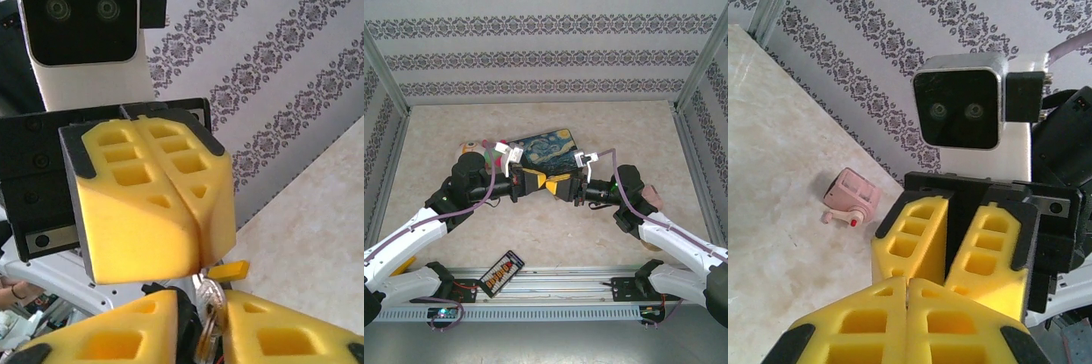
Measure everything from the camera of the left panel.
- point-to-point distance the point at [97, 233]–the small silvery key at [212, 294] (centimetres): 4
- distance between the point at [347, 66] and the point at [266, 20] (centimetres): 20
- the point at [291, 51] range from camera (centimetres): 68
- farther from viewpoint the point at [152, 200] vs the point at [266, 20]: point at [266, 20]
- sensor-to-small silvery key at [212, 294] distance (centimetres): 9
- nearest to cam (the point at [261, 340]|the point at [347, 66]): point at [261, 340]
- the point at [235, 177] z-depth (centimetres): 75
